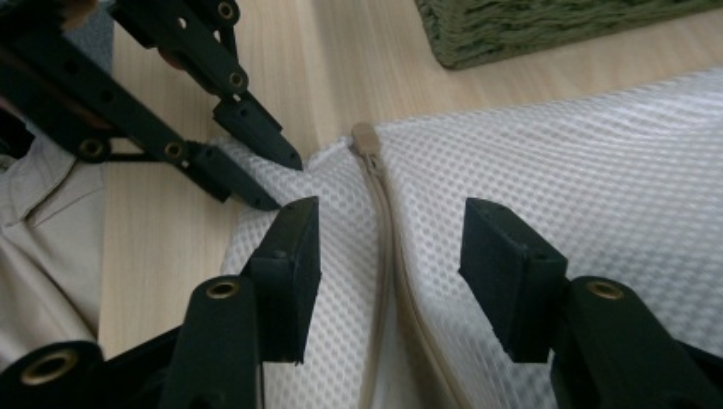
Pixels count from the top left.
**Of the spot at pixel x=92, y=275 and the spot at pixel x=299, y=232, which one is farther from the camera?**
The spot at pixel x=92, y=275, I'd say.

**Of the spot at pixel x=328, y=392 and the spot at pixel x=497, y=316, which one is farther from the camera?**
The spot at pixel x=328, y=392, I'd say.

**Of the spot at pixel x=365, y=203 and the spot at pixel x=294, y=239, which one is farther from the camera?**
The spot at pixel x=365, y=203, I'd say.

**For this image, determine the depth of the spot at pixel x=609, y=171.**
The camera is 15.5 centimeters from the spot at pixel x=609, y=171.

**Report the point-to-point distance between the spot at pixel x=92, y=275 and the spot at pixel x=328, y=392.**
~15.9 centimeters

